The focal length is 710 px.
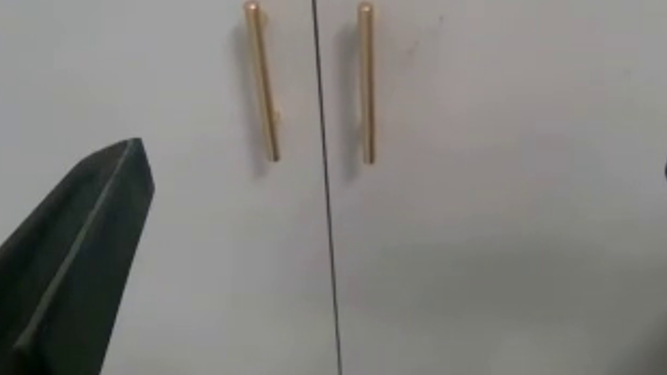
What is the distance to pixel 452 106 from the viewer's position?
595 mm

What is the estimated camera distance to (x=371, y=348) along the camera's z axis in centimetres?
88.0

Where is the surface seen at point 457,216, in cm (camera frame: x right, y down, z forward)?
(12.4, 2.9, 69.5)

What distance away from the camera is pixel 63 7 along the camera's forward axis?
0.55m

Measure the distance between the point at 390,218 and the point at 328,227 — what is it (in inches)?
2.57

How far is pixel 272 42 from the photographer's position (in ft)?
1.83

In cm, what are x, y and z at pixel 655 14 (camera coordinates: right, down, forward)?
(24.4, -13.1, 51.8)

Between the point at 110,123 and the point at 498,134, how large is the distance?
13.59 inches

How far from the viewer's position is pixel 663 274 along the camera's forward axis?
739 millimetres

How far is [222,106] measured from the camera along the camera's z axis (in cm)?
61.0

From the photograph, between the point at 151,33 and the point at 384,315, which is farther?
the point at 384,315

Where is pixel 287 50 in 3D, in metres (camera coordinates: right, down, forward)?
(-0.037, -0.109, 0.563)

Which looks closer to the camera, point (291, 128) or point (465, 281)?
point (291, 128)

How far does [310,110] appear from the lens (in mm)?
608

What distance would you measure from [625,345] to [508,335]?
0.15 metres

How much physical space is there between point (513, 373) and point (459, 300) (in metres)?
0.18

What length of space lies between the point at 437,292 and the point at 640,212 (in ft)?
0.77

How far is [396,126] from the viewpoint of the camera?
61.5 cm

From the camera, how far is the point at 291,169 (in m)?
0.66

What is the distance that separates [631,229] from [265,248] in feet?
1.24

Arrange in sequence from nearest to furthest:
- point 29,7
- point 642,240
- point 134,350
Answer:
1. point 29,7
2. point 642,240
3. point 134,350

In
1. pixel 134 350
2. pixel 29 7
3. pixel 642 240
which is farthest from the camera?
pixel 134 350

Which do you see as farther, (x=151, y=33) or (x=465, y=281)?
(x=465, y=281)
